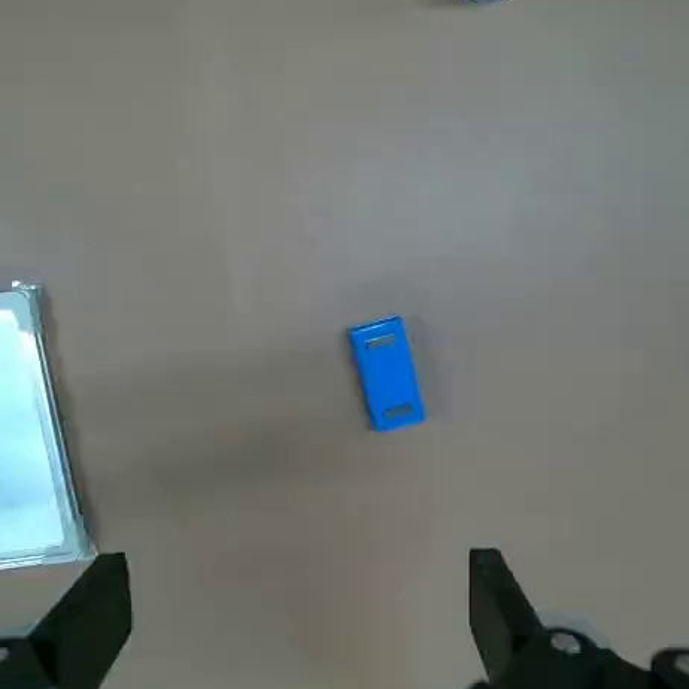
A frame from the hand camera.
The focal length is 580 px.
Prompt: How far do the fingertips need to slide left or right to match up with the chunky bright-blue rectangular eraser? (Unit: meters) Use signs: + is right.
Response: +0.050

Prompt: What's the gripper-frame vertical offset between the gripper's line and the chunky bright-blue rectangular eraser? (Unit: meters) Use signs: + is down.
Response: -0.016

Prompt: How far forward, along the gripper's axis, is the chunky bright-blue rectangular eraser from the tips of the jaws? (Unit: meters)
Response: 0.417

